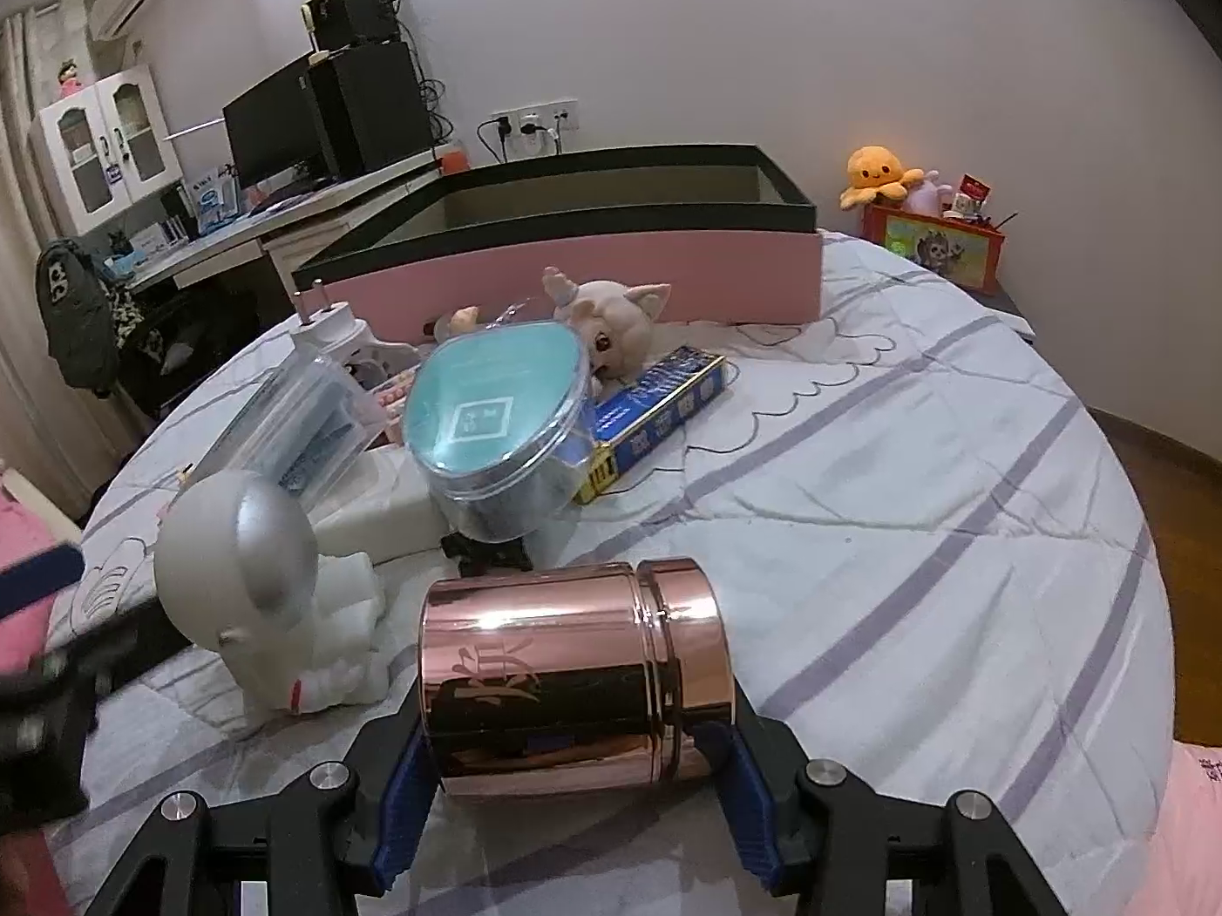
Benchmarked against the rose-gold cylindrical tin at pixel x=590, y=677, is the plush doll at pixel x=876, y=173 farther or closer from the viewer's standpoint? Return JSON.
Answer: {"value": "farther"}
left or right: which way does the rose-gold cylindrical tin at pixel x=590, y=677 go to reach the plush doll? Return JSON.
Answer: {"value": "right"}
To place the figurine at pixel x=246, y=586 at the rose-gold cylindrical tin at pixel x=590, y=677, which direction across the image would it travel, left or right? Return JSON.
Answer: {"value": "right"}
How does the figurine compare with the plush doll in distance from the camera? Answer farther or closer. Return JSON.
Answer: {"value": "closer"}
